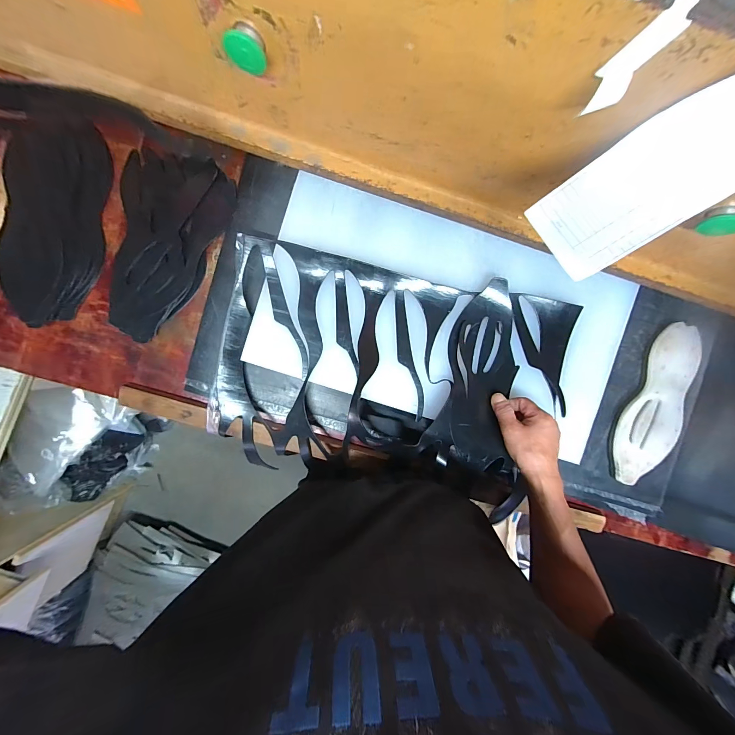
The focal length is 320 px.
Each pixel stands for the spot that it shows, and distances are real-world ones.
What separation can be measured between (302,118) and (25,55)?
368 mm

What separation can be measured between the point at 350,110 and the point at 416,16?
0.13 metres

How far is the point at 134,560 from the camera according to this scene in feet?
3.98

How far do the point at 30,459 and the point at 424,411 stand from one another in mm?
1297

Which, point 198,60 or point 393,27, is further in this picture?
point 198,60

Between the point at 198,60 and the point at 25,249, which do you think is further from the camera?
the point at 25,249

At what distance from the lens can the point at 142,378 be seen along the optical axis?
0.53 m

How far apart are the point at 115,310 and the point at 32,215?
0.18m

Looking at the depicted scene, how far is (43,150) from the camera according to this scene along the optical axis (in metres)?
0.48

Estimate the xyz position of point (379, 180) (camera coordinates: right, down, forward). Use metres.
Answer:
(0.017, -0.263, 0.444)

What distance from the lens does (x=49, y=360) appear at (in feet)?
1.70

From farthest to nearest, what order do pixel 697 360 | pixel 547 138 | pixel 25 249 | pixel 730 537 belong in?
pixel 730 537, pixel 697 360, pixel 25 249, pixel 547 138

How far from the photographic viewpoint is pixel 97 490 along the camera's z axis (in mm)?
1156

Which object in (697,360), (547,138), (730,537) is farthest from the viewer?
(730,537)

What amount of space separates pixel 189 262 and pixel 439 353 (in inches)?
17.14

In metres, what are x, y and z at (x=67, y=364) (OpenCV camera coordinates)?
(-0.495, -0.005, 0.522)

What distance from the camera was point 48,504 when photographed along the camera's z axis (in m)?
1.02

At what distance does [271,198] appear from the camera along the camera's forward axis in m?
0.52

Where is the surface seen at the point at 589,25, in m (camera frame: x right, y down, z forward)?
(0.152, -0.234, 0.216)

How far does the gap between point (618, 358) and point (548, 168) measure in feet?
1.26

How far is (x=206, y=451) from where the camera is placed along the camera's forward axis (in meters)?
1.46

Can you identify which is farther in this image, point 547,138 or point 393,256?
point 393,256

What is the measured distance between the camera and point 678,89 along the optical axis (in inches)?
9.35
